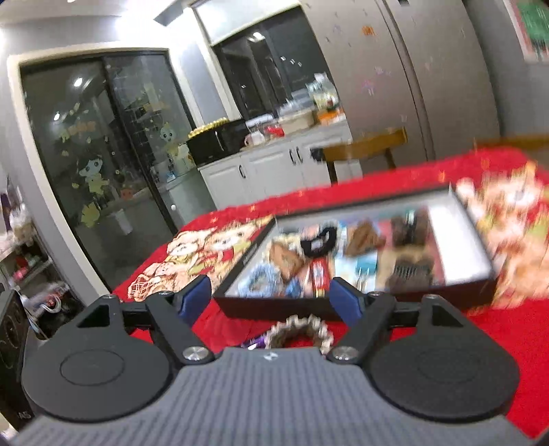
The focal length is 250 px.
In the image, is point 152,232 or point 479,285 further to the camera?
point 152,232

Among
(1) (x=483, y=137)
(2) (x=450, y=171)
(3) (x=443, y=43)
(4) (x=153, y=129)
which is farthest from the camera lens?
(4) (x=153, y=129)

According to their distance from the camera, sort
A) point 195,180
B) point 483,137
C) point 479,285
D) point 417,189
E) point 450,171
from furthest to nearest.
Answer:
point 195,180 → point 483,137 → point 450,171 → point 417,189 → point 479,285

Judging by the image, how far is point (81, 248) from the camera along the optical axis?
1.293 m

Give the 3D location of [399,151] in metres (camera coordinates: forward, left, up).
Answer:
(1.264, -0.708, 0.368)

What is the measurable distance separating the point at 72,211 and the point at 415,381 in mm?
1788

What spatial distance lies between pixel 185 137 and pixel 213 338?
2.377 m

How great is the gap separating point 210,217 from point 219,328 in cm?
48.9

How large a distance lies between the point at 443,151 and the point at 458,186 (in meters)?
1.037

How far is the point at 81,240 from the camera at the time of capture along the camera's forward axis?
129.9 centimetres

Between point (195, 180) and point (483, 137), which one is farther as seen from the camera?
point (195, 180)

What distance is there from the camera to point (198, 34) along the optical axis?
1.970 metres

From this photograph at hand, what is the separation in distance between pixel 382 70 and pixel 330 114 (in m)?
0.718

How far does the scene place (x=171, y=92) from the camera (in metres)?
2.196

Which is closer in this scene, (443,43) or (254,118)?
(443,43)

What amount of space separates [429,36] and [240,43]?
68.15 inches

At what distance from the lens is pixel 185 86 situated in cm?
226.3

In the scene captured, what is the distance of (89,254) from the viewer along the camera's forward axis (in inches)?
52.73

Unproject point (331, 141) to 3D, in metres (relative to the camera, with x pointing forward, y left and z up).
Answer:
(1.736, -0.427, 0.545)

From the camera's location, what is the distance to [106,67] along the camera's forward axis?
1477 mm

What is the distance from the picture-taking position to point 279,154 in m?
1.920

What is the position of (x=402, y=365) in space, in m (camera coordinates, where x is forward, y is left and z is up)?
(0.047, -0.030, -0.034)

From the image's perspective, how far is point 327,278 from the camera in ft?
0.999
